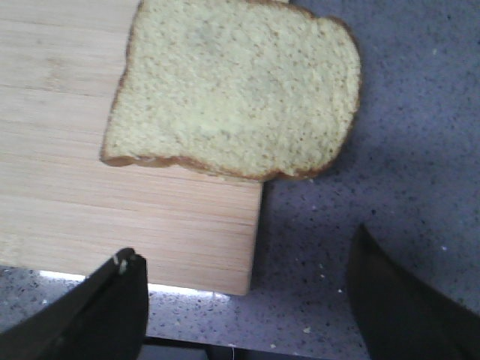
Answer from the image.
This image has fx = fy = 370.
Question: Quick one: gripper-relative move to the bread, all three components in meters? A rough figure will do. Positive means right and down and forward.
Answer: [+0.00, -0.04, +0.13]

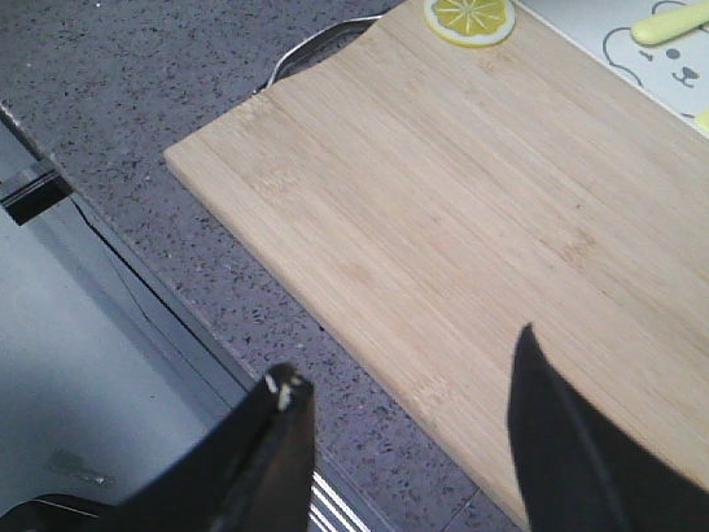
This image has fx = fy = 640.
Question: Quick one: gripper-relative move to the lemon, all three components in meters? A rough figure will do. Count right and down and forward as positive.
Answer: [+0.04, -0.06, +0.33]

